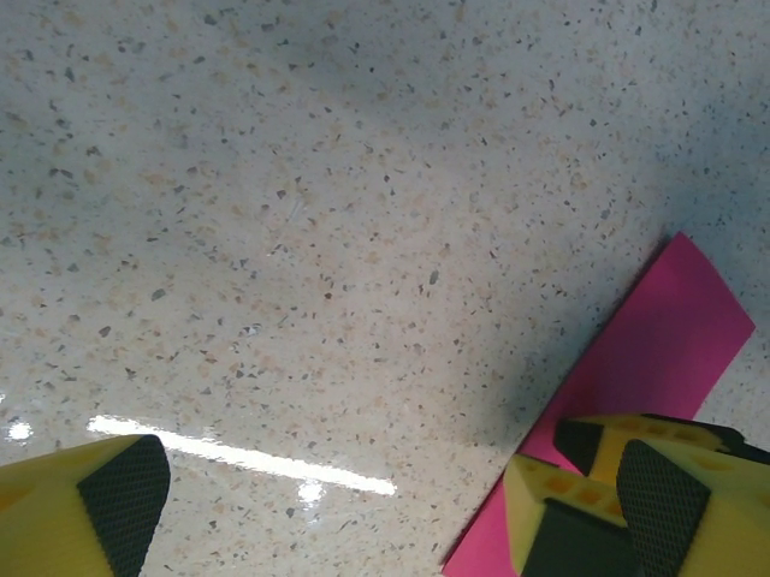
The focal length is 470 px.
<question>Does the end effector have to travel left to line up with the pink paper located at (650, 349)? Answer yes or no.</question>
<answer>No.</answer>
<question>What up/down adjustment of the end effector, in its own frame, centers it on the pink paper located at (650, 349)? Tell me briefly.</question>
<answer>It's 6.0 cm down in the gripper's frame.</answer>
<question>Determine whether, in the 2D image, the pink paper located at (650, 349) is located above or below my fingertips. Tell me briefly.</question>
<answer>In the 2D image, the pink paper located at (650, 349) is above the fingertips.</answer>
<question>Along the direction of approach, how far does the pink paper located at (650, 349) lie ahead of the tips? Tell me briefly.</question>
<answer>Roughly 12.8 cm.</answer>
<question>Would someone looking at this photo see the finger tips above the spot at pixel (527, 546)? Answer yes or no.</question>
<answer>Yes.</answer>
